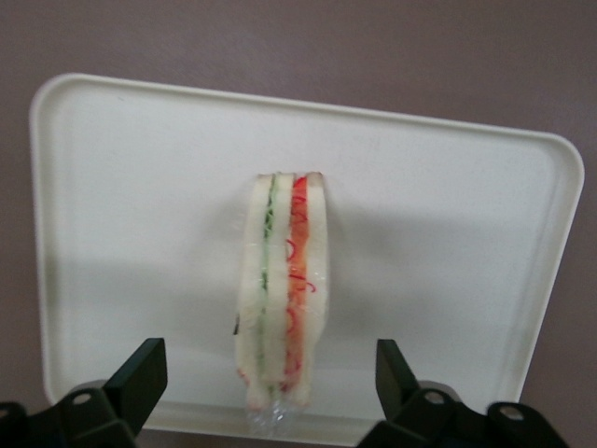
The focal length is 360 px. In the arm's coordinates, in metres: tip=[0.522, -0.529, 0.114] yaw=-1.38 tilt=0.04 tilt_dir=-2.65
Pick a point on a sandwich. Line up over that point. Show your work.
Sandwich: at (282, 281)
Spot straight below the gripper: (278, 308)
Offset right in the image ≈ 0.003 m
Offset up in the image ≈ 0.014 m
Image right, in the arm's axes = (cos(yaw), sin(yaw)) = (cos(-1.38), sin(-1.38)) = (0.190, -0.982)
Image up, in the arm's axes = (-sin(yaw), cos(yaw)) = (0.982, 0.190)
Move = offset right * image right + offset up * image up = 0.003 * (0.190, -0.982) + 0.014 * (0.982, 0.190) = (0.014, 0.000) m
Target = tip + move = (0.522, -0.529) + (0.014, 0.000) = (0.536, -0.529) m
Distance to move = sqrt(0.014^2 + 0.000^2) = 0.014 m
Already lined up (within 0.02 m)? 0.014 < 0.02, so yes
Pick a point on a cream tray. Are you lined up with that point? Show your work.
Cream tray: at (140, 187)
Spot straight below the gripper: (278, 308)
Offset right in the image ≈ -0.098 m
Offset up in the image ≈ 0.063 m
Image right, in the arm's axes = (cos(yaw), sin(yaw)) = (cos(-1.38), sin(-1.38)) = (0.190, -0.982)
Image up, in the arm's axes = (-sin(yaw), cos(yaw)) = (0.982, 0.190)
Move = offset right * image right + offset up * image up = -0.098 * (0.190, -0.982) + 0.063 * (0.982, 0.190) = (0.043, 0.108) m
Target = tip + move = (0.522, -0.529) + (0.043, 0.108) = (0.565, -0.421) m
Distance to move = sqrt(0.043^2 + 0.108^2) = 0.116 m
Lined up (within 0.02 m)? 0.116 >= 0.02, so no
